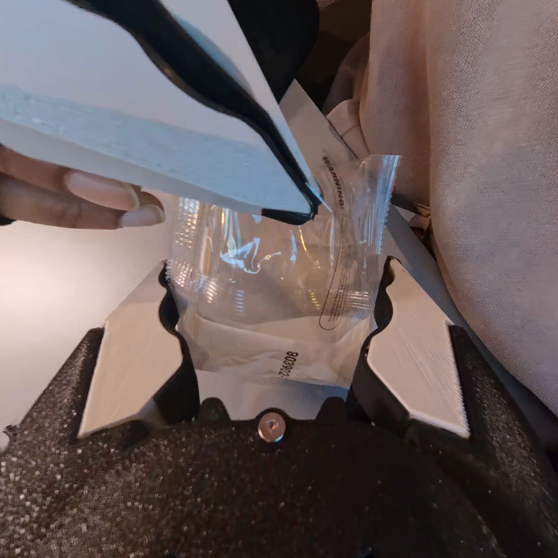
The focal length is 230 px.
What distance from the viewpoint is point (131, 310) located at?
0.09m

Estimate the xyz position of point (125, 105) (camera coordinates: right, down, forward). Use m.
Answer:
(-0.026, -0.029, 0.040)

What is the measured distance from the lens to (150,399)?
0.06 m

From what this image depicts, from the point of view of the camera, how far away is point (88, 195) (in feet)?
0.20

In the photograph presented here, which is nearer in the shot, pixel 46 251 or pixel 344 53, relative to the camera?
pixel 46 251

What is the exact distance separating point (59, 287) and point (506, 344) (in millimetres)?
312

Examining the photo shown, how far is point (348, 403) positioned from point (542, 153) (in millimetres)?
158

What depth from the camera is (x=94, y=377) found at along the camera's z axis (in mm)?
66

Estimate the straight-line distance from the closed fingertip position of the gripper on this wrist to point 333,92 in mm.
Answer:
228

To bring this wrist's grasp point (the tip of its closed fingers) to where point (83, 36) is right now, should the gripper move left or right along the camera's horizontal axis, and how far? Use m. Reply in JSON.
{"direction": "left", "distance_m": 0.031}

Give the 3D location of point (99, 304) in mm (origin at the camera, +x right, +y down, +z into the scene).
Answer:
(-137, 19, 179)

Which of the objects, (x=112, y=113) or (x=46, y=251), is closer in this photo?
(x=112, y=113)

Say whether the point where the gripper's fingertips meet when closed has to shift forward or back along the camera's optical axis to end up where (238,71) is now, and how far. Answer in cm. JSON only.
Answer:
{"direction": "back", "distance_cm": 10.2}

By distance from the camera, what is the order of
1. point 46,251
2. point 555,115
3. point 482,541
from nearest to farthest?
point 482,541, point 555,115, point 46,251

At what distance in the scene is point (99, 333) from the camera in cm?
8.0

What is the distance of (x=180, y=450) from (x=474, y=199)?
161 mm

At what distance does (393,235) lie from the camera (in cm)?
17.9

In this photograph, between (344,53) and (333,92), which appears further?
(344,53)

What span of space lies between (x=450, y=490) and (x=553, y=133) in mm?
134

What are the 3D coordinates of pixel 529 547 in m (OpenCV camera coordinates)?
(0.043, 0.046, 0.040)

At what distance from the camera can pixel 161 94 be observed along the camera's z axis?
42 millimetres

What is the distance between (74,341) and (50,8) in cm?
20.2

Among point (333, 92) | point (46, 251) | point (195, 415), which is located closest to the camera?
point (195, 415)

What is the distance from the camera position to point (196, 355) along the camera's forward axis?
10.6 cm

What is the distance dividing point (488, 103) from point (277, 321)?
129 millimetres

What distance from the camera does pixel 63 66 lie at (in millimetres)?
36

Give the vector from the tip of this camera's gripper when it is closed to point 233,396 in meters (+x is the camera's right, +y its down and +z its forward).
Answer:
(-0.031, 0.095, 0.008)
